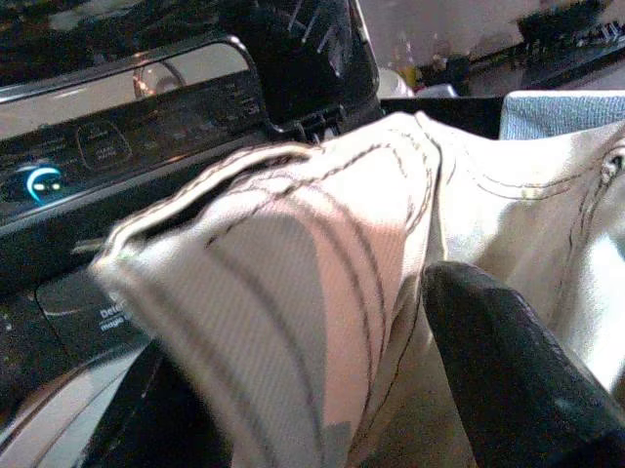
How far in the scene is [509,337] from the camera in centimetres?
6.6

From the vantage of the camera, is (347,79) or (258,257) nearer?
(258,257)

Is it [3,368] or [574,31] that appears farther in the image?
[574,31]

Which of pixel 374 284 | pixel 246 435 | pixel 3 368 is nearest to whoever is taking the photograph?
pixel 246 435

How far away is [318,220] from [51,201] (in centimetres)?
31.7

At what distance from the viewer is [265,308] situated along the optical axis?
64 mm

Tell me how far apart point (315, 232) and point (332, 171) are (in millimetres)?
19

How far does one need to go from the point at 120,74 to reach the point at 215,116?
78 millimetres

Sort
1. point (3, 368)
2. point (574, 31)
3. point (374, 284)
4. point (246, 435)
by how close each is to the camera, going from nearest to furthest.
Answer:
point (246, 435) < point (374, 284) < point (3, 368) < point (574, 31)

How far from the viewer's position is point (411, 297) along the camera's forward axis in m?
0.099

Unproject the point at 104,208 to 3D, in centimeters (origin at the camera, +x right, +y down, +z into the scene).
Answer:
(-17.2, -2.1, 32.3)

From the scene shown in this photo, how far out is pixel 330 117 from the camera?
37.4 cm

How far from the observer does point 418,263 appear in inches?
4.04

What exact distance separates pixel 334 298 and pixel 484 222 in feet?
0.235

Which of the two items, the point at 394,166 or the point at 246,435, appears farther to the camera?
the point at 394,166

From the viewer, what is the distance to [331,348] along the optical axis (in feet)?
0.239

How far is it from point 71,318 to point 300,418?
35.6 cm

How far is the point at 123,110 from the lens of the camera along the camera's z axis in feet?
1.050

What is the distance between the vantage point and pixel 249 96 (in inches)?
13.69

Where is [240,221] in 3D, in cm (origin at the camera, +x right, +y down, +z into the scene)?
(-1.2, -0.2, 6.3)

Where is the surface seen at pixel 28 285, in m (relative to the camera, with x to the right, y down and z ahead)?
(-0.243, 0.043, 0.334)

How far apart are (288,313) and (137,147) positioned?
310 mm

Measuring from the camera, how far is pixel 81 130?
0.313 meters
